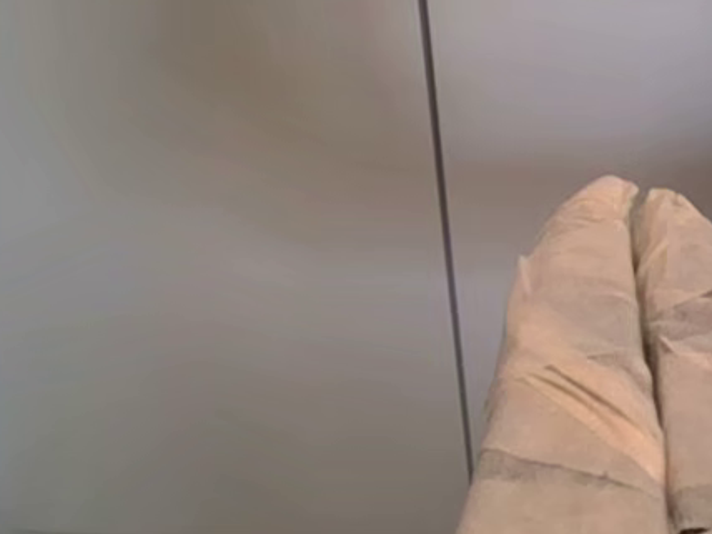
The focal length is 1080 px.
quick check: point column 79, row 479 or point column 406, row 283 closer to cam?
point column 406, row 283
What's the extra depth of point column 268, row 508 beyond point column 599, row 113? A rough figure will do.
around 377 mm
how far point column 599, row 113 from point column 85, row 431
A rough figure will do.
around 480 mm
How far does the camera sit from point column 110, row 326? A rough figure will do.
around 725 mm
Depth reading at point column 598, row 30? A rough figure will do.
around 494 mm
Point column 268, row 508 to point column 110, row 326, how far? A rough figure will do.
around 260 mm
